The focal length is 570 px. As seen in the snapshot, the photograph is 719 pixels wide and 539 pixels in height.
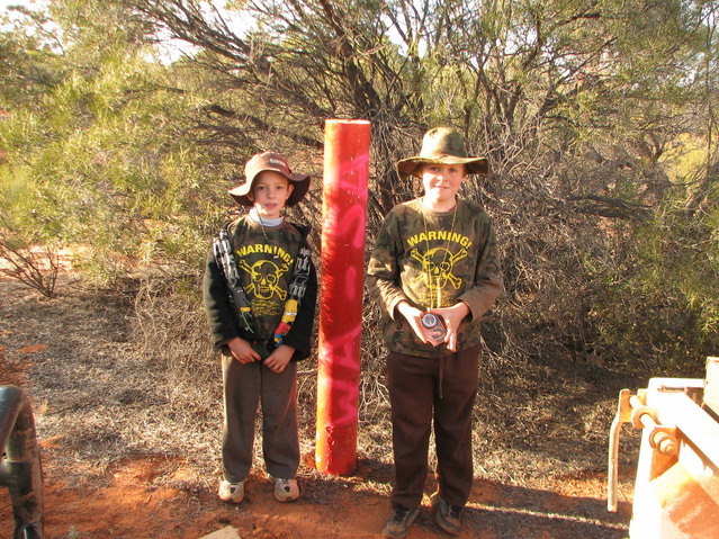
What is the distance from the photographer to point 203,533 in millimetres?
2793

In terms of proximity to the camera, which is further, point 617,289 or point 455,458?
point 617,289

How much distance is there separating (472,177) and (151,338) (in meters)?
2.72

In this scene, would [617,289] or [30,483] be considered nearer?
[30,483]

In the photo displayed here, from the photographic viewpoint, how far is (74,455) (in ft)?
11.1

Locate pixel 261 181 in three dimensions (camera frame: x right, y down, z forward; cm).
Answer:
(-49, -44, 288)

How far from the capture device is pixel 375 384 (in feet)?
13.3

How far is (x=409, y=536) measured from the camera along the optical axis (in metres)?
2.83

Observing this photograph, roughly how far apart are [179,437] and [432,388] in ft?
5.90

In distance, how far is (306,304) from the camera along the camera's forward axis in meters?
2.96

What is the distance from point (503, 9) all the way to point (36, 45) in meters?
4.18

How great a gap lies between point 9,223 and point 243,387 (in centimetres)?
429

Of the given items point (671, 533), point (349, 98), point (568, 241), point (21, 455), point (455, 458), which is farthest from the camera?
point (349, 98)

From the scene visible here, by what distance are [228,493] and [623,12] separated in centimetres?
405

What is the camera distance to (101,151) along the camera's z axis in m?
3.97

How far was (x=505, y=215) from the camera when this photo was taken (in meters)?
3.91

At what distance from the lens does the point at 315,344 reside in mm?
4168

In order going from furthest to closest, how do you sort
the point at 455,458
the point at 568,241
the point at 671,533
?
1. the point at 568,241
2. the point at 455,458
3. the point at 671,533

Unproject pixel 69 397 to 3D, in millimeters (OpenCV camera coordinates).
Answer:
(-2078, 918, 4105)

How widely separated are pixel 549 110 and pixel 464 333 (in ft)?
8.06

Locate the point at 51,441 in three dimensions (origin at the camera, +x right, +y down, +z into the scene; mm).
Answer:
(-1892, 1056, 3520)

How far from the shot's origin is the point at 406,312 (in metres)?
2.59

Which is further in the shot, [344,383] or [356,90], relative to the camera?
[356,90]
